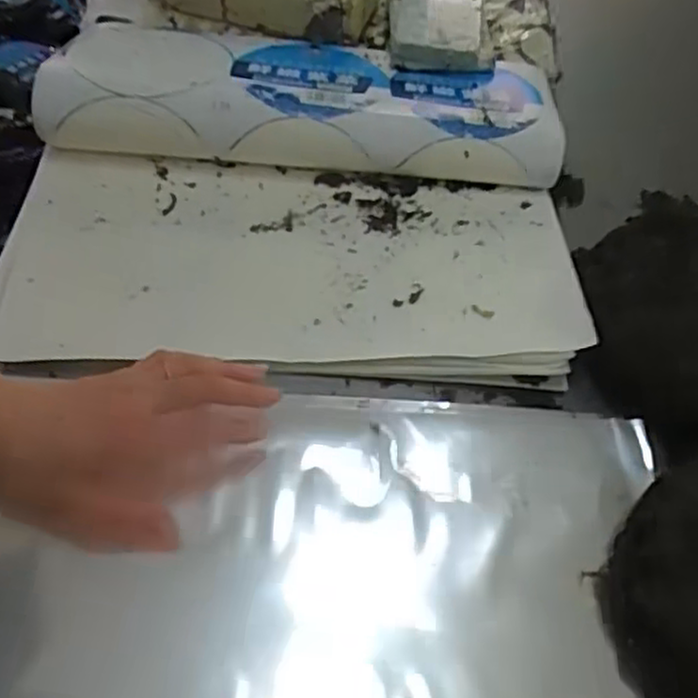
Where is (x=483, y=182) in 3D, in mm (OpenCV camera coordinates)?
(117, -146, 627)

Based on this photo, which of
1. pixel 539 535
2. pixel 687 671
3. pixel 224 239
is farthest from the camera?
pixel 224 239

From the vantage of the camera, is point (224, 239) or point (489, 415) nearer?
point (489, 415)

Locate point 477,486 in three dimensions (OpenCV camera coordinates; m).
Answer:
(0.082, 0.088, 0.466)

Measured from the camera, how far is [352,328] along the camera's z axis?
542 millimetres

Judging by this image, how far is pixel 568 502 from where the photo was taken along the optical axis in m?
0.463

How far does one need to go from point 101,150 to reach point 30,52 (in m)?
0.977

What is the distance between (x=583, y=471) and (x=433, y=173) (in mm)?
290

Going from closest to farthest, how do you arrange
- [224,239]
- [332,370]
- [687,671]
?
1. [687,671]
2. [332,370]
3. [224,239]

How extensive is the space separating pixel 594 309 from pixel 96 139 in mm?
419

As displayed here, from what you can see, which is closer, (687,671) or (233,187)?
(687,671)

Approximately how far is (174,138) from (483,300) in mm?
283

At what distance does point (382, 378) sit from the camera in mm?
530

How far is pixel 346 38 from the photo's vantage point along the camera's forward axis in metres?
0.673

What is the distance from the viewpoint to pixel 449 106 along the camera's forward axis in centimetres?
62.4

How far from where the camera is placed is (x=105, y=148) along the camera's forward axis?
23.73 inches

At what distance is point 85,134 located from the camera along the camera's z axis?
600 mm

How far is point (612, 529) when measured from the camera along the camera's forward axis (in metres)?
0.458

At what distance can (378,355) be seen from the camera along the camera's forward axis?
52.5 cm

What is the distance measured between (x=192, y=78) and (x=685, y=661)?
1.765 ft

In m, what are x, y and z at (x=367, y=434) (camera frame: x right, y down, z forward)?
(0.012, 0.056, 0.484)

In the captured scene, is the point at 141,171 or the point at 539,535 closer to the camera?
the point at 539,535

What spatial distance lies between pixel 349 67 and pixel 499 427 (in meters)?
0.362
